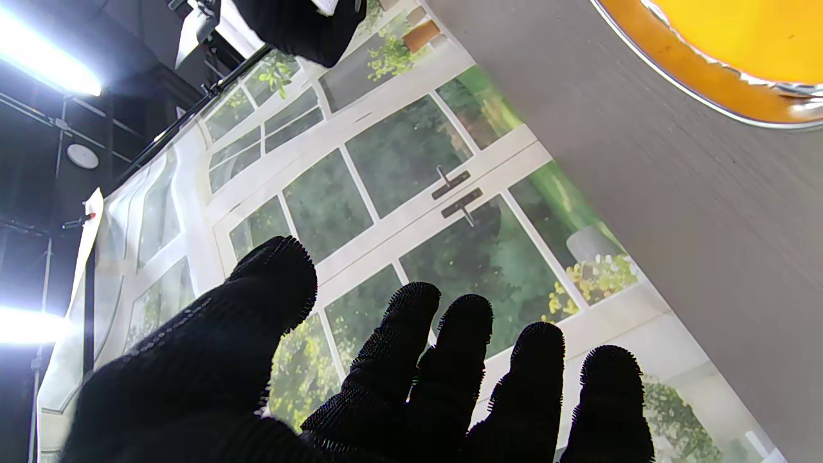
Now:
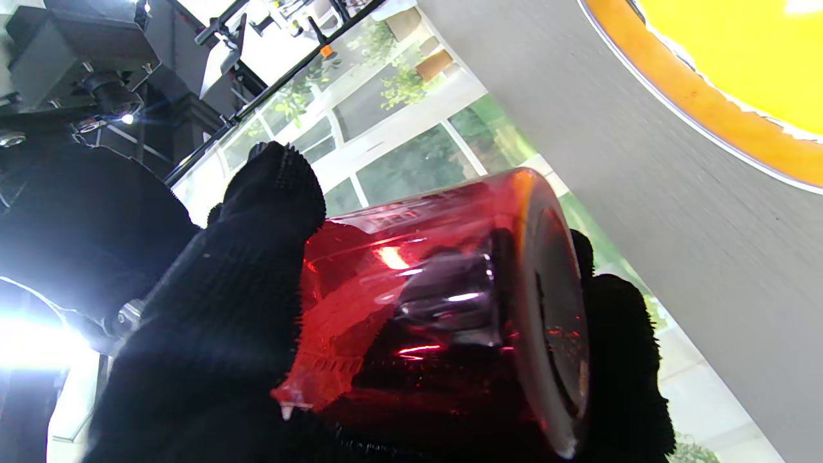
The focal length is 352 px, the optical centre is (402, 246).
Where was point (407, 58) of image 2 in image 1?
[394, 29]
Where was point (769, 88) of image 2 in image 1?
[729, 40]
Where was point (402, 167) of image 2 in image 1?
[391, 137]
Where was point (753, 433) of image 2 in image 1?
[709, 371]
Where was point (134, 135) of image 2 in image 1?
[101, 108]
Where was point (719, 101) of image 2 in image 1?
[689, 55]
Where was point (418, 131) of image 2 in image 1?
[406, 102]
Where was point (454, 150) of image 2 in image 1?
[442, 120]
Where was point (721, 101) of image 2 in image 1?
[690, 55]
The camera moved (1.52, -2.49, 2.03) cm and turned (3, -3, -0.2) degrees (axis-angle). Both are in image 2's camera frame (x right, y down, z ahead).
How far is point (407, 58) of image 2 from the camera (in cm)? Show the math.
Match in image 1: (394, 29)
Lens distortion: small
With the camera's turn undone = (394, 29) rotated by (-3, 3, 0.2) degrees = (413, 54)
Disparity in x = 413 − 407 = 6 px, too small to triangulate
Estimated depth ≈ 84.3 cm
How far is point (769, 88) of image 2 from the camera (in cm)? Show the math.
Match in image 1: (729, 40)
Lens distortion: too large to triangulate
Estimated depth ≈ 14.4 cm
